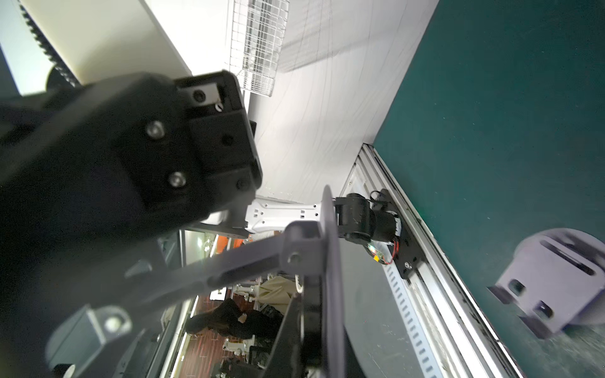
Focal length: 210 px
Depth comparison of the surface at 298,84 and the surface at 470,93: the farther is the surface at 298,84.
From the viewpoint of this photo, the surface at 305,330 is 7 cm away.
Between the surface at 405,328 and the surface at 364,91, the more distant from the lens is the surface at 364,91.
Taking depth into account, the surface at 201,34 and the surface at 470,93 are 55 cm apart.
